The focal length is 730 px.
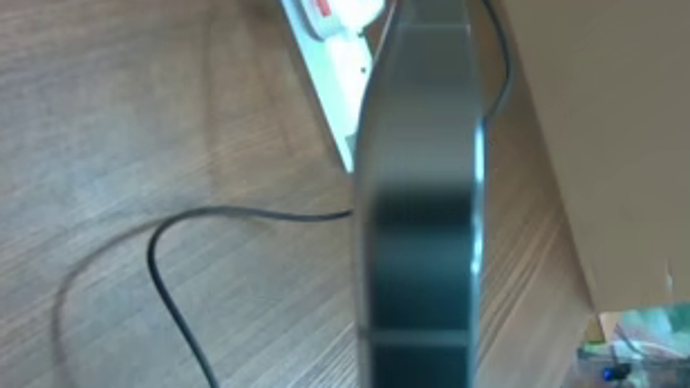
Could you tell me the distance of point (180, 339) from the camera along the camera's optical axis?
41.3 centimetres

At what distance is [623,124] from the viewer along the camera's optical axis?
84.8 centimetres

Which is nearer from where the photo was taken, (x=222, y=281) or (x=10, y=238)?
(x=10, y=238)

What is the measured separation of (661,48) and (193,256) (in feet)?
1.969

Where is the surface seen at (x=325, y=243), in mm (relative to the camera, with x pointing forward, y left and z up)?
(533, 13, -37)

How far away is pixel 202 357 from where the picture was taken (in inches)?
16.60

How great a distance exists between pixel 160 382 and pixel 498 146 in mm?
507

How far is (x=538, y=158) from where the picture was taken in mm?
890

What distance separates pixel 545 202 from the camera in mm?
881

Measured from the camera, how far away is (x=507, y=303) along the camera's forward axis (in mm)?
749

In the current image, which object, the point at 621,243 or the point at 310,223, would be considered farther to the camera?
the point at 621,243

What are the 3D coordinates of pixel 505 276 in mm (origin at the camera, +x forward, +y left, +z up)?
(760, -172, -89)

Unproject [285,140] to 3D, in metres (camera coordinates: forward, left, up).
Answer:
(0.519, 0.040, 0.036)

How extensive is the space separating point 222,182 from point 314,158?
0.095 m

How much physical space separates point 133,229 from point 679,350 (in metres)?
2.388

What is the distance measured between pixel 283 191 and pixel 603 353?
2.221 metres

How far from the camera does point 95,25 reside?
415 millimetres

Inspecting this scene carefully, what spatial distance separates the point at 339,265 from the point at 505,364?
279mm

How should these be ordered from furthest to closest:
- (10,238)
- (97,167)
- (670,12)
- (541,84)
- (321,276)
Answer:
1. (541,84)
2. (670,12)
3. (321,276)
4. (97,167)
5. (10,238)

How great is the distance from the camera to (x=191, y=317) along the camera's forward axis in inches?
16.68

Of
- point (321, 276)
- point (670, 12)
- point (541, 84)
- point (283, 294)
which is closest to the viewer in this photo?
point (283, 294)

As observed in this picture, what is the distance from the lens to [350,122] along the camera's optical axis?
555 millimetres
